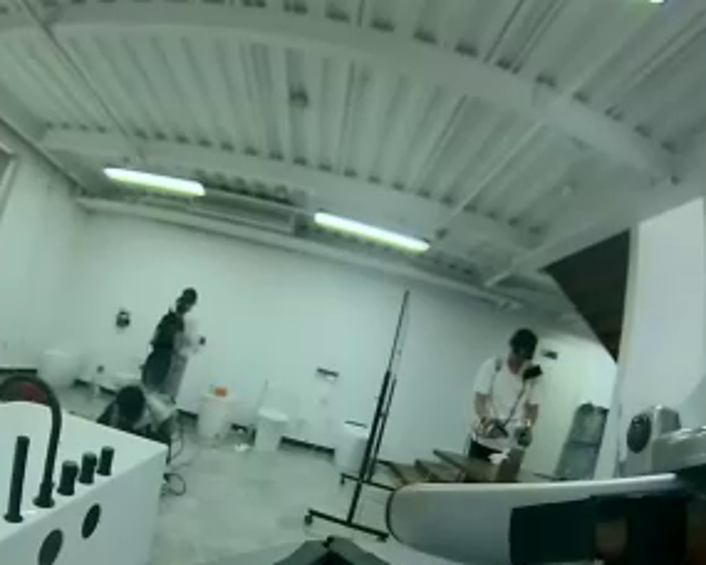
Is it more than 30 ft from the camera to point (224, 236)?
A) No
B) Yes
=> A)
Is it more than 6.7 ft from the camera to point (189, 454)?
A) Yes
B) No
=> A)
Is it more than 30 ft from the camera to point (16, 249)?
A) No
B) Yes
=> A)
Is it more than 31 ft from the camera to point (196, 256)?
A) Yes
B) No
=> B)
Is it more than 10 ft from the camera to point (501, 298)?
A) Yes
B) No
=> A)
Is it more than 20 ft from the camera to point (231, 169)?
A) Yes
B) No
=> B)
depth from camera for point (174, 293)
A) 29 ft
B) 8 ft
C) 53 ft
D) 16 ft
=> D)
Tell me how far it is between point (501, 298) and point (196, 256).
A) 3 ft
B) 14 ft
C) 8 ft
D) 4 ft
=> B)
